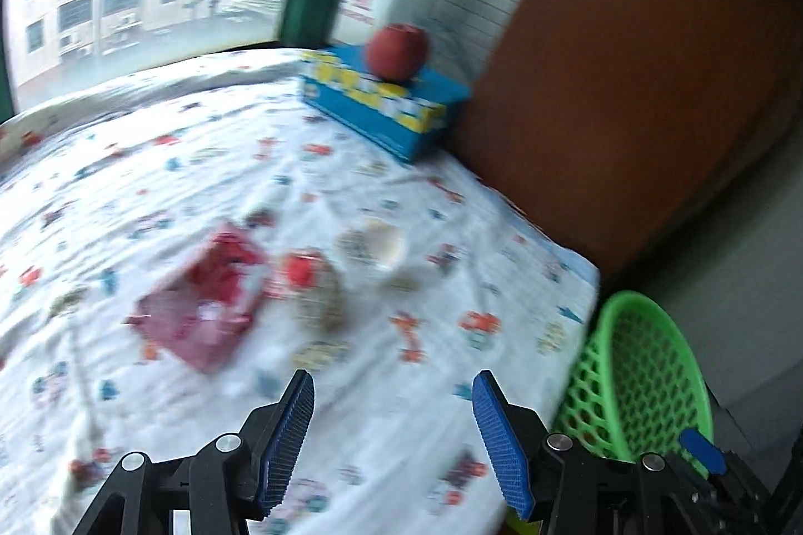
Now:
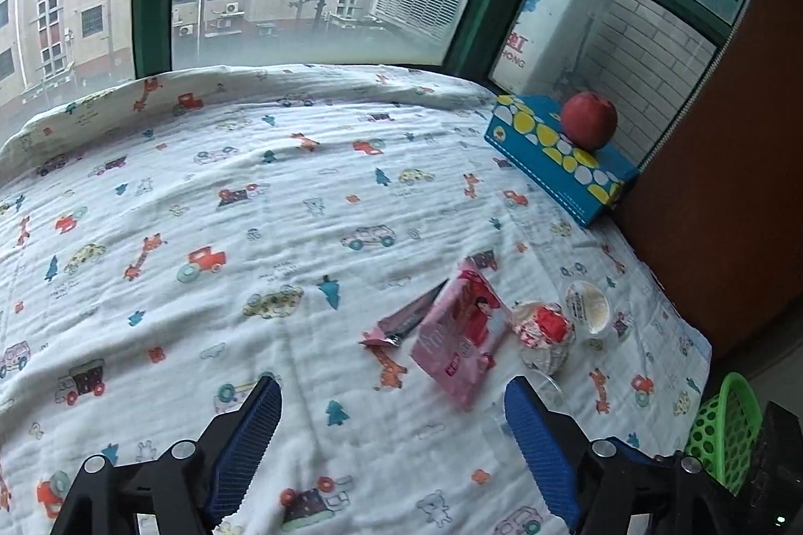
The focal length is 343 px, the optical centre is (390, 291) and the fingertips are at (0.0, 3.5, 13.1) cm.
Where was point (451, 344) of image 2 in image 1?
[186, 308]
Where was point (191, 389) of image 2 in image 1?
[19, 387]
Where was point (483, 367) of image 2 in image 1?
[231, 328]
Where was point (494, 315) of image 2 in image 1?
[252, 273]
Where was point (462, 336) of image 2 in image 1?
[205, 300]
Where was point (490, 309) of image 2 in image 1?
[246, 267]
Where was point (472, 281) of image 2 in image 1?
[223, 243]
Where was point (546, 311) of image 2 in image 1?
[294, 256]
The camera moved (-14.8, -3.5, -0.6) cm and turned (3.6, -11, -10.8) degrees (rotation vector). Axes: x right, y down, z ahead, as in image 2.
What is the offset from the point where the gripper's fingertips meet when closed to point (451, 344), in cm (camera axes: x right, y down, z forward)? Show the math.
Same point in image 1: (186, 308)
Lens distortion: too large to triangulate
Depth ≈ 24.1 cm
Right of the camera = (x - centre x) × depth / focal length = (451 - 390) × 24.1 / 343 = 4.3 cm
Down from the camera = (y - centre y) × depth / focal length = (344 - 291) × 24.1 / 343 = 3.7 cm
Offset = (right, down, depth) - fingertips = (4.3, 3.7, 24.1) - (0.0, 3.5, 13.1) = (4.3, 0.2, 11.0) cm
Between the fingers? no
